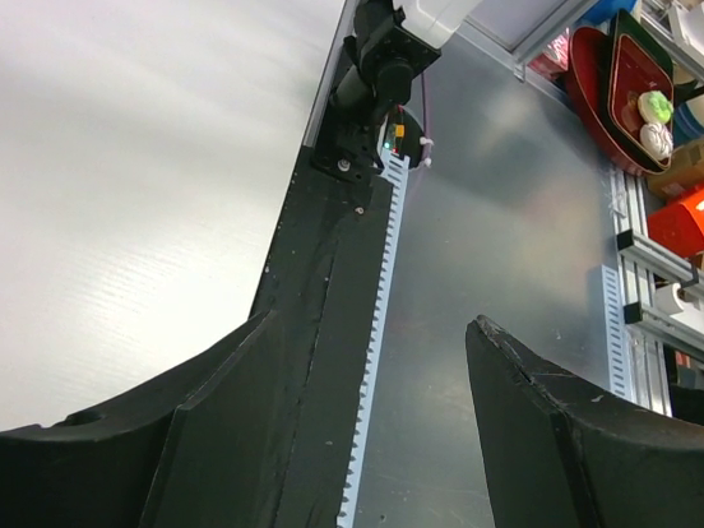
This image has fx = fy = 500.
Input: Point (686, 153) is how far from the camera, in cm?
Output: About 256.9 cm.
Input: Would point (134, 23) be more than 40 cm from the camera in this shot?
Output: Yes.
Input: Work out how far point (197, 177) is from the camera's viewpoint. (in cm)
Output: About 45.2 cm.
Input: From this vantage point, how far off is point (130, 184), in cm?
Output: About 42.1 cm.
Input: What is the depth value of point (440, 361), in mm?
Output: About 505 mm.
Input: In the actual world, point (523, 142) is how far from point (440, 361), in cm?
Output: About 39.0 cm.
